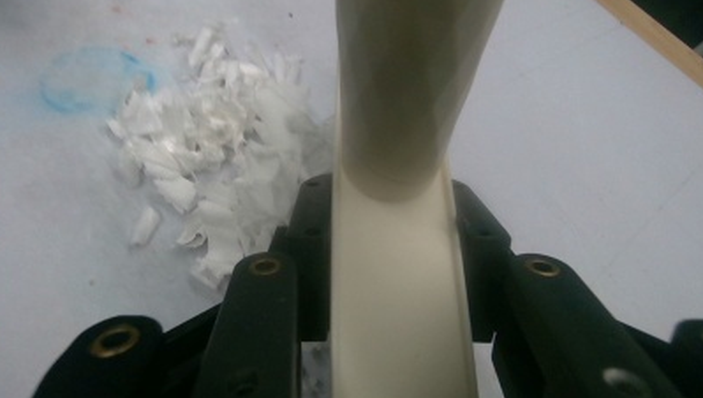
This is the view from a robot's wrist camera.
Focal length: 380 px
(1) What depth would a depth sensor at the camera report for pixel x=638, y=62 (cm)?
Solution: 31
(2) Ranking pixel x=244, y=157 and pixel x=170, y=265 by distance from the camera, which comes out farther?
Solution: pixel x=244, y=157
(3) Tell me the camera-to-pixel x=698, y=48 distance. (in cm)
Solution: 123
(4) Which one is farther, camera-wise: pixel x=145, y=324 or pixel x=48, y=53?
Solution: pixel x=48, y=53
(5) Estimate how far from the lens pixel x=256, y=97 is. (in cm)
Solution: 19
